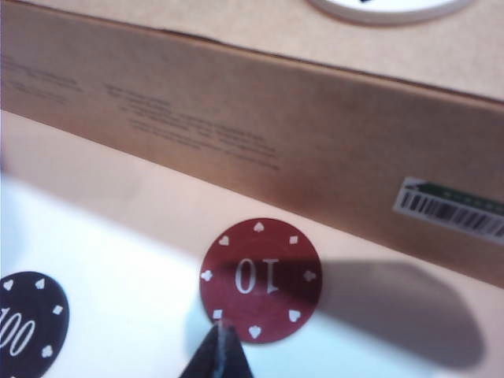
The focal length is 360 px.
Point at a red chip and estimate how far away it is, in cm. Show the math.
Position in the image: (261, 272)
Edges: (212, 245), (312, 313)
Size in the image = sqrt((312 - 212)^2 + (313 - 245)^2) = 121 px
True size ≈ 3.8 cm
Depth = focal length * true size / size in the image = 360 * 3.8 / 121 = 11.3 cm
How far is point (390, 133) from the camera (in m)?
0.068
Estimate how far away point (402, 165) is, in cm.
7.4
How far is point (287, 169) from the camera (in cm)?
9.7
